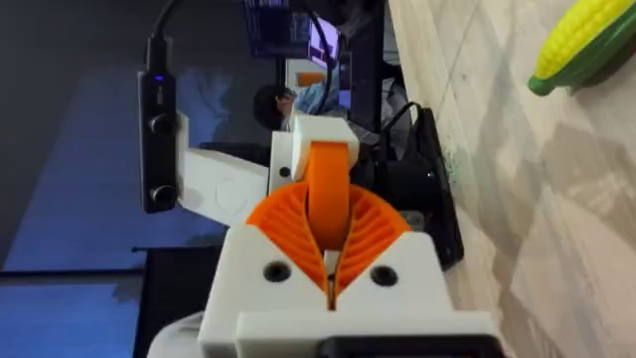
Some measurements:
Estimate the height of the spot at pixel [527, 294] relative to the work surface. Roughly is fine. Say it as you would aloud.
zero centimetres

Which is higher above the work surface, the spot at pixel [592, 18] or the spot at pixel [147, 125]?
the spot at pixel [147, 125]

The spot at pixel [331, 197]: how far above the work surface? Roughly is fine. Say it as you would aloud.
seventeen centimetres

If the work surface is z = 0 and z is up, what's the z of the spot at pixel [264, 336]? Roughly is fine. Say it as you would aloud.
nineteen centimetres

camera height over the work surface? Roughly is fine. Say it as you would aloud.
eighteen centimetres

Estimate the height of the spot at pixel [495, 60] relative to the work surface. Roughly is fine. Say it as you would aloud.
zero centimetres

